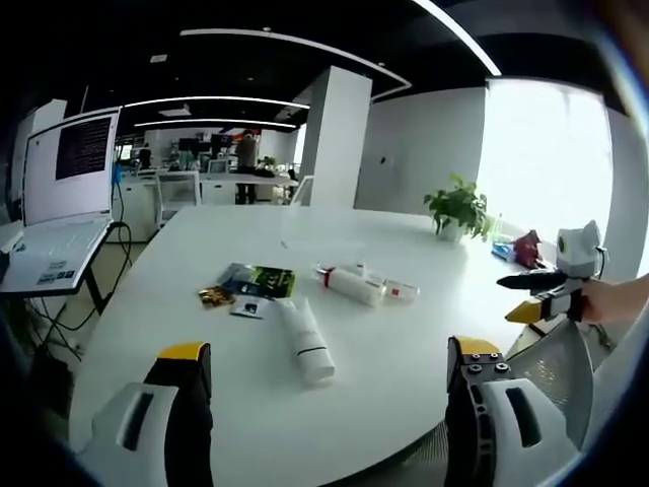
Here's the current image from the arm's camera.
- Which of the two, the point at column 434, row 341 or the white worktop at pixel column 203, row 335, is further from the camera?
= point at column 434, row 341
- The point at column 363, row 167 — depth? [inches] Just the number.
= 157.3
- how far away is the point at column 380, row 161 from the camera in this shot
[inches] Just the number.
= 140.7
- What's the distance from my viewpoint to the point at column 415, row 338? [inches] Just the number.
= 13.2
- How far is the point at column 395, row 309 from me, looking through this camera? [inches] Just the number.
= 16.3
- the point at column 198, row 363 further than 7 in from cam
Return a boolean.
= false
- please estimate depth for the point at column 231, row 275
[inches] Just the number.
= 17.3
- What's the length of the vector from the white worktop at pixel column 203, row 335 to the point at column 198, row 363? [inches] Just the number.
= 10.0
